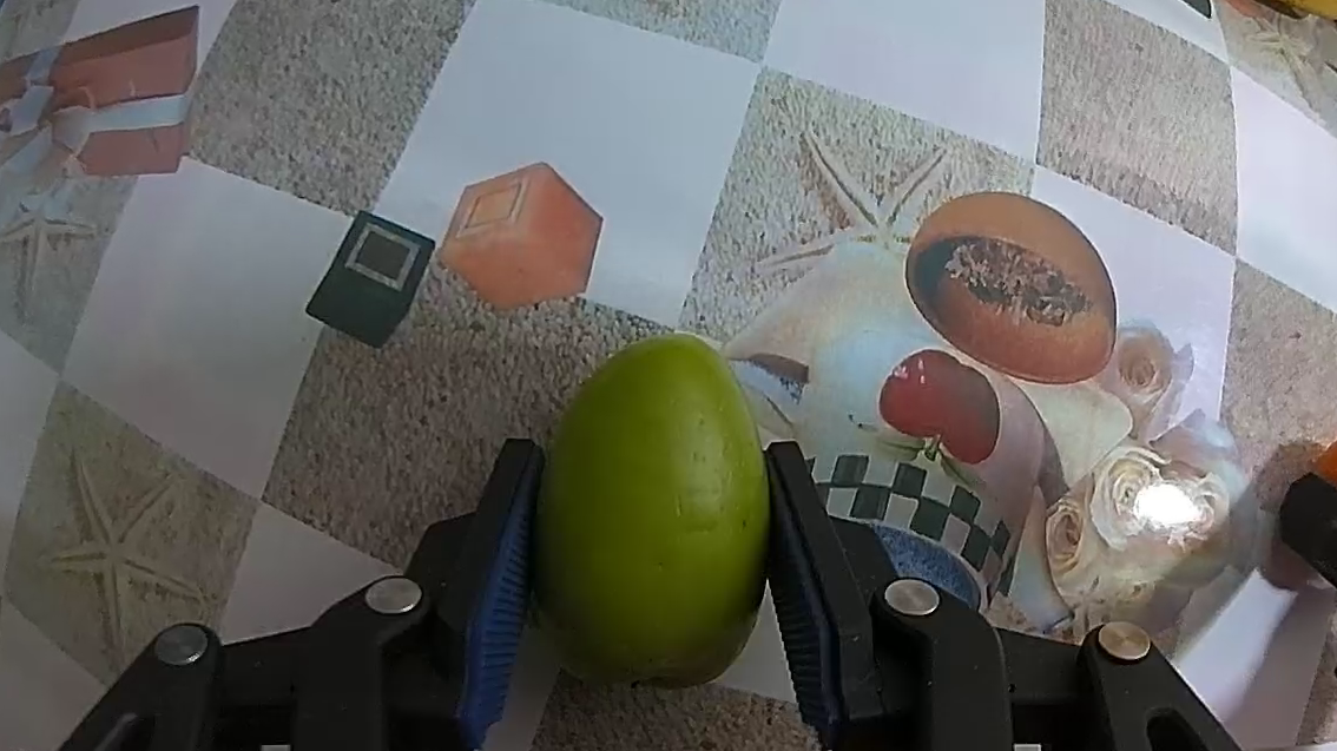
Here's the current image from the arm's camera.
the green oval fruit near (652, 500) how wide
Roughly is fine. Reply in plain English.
The green oval fruit near (652, 500): about 32 millimeters.

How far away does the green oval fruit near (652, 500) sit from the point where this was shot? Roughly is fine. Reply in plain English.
Roughly 90 millimeters.

